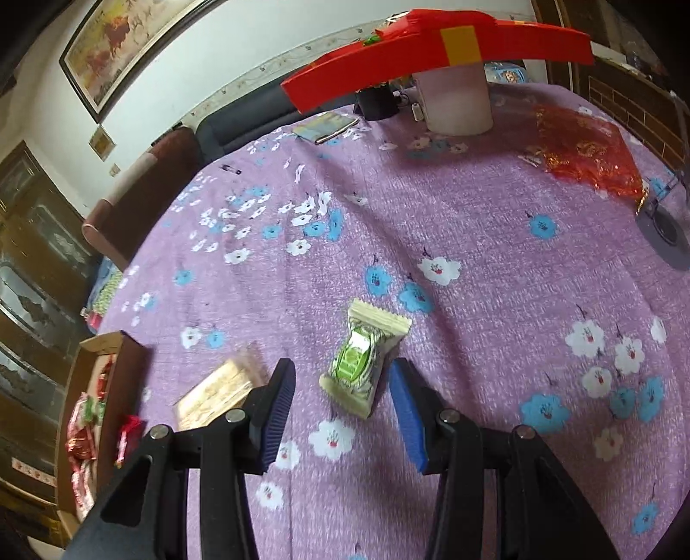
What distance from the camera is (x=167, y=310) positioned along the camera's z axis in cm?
25.3

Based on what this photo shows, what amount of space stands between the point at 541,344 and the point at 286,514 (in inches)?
6.47

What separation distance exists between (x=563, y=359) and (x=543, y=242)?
3.13 inches

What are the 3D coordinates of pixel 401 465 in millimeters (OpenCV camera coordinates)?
(29, 80, 105)

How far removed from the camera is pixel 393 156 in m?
0.247

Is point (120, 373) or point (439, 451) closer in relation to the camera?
point (439, 451)

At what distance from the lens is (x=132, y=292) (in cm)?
32.8

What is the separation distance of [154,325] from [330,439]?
9.83 inches

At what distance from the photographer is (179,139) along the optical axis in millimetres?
1238

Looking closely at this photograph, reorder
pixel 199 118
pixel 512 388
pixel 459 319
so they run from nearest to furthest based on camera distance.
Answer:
pixel 512 388
pixel 459 319
pixel 199 118

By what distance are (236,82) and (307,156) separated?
1.491 m

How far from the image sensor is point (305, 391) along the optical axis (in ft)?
0.480

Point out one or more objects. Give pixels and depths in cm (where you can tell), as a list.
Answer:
- red gift box [436,48]
- dark stand [664,233]
- red plastic bag [582,151]
- yellow biscuit packet [220,390]: 15.7 cm
- booklet [326,127]: 36.4 cm
- white tub [455,99]: 19.9 cm

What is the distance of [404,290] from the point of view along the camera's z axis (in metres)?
0.136

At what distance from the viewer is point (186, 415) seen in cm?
15.4

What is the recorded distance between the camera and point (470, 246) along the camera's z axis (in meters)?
0.156

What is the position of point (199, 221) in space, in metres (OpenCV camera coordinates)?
(-0.222, -0.119, 0.361)

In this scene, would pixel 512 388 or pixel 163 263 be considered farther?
pixel 163 263
